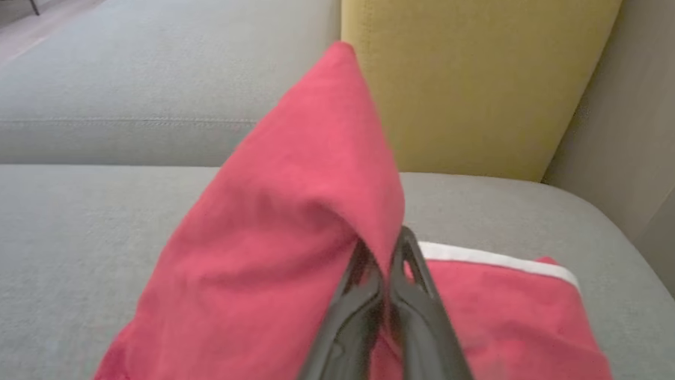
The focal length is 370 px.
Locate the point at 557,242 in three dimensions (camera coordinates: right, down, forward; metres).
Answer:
(0.204, 0.049, 0.318)

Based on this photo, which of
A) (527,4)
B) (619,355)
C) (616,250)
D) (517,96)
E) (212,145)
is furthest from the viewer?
(212,145)

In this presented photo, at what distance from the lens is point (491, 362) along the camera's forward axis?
179mm

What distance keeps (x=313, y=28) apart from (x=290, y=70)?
0.754 feet

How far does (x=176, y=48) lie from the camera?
2.117ft

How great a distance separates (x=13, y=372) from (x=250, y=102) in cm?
41.3

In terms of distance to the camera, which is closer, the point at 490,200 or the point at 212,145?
the point at 490,200

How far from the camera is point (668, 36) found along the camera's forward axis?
13.21 inches

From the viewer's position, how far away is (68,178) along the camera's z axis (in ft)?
1.256

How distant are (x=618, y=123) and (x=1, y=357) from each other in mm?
586

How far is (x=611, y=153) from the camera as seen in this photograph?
0.412 meters

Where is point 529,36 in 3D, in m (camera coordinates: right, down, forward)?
(0.210, -0.169, 0.388)

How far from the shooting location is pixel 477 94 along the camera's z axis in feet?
1.428

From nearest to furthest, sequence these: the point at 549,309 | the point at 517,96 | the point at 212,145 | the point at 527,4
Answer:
the point at 549,309 < the point at 527,4 < the point at 517,96 < the point at 212,145

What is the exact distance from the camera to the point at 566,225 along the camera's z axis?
0.343 meters

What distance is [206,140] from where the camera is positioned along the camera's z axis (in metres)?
0.543

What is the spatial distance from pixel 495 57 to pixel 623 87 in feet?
0.511

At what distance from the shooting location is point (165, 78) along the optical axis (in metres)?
0.581

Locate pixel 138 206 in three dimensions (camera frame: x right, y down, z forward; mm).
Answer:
(-172, 15, 340)

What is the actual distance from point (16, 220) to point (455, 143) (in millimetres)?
457

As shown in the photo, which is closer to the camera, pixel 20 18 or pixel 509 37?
pixel 509 37

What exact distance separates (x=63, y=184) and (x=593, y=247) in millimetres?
506

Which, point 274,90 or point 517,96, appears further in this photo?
point 274,90
